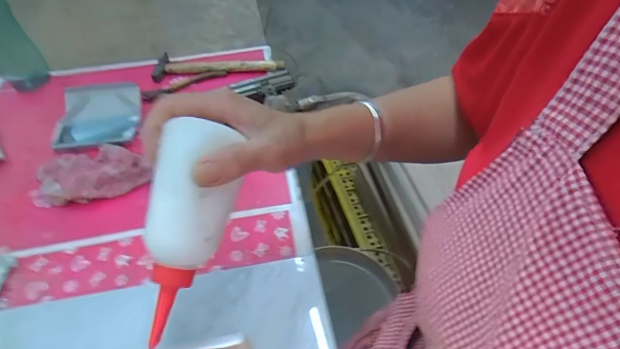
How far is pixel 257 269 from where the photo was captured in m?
0.43

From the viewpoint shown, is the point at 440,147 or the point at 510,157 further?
the point at 440,147

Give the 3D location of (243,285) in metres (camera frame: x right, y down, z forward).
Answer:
(-0.076, 0.126, 0.420)

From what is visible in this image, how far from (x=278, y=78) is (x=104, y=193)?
33.2cm

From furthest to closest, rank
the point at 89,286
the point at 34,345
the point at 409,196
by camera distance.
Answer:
the point at 409,196
the point at 89,286
the point at 34,345

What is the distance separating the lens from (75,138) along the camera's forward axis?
610 millimetres

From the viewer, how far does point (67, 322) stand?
382mm

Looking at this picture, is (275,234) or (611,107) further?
(275,234)

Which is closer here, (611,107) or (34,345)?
(611,107)

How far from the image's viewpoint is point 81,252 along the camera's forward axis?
474mm

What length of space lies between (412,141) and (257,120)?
163 mm

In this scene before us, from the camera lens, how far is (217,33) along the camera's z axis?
0.82 m

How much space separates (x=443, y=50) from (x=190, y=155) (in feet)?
6.91

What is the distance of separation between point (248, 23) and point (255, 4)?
0.608 ft

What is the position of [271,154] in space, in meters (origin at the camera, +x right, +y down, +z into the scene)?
(-0.028, -0.014, 0.272)

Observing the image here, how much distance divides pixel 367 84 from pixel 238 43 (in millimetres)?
1297

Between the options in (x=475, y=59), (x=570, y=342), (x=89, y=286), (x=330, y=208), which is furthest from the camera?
(x=330, y=208)

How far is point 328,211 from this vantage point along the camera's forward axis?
3.801ft

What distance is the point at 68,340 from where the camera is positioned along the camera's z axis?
36.6 cm

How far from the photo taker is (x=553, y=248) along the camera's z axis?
0.597 feet

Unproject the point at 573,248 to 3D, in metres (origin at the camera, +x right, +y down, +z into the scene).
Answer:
(0.124, 0.035, 0.177)

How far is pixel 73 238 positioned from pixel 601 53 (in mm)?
554

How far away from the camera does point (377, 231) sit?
2.904 ft
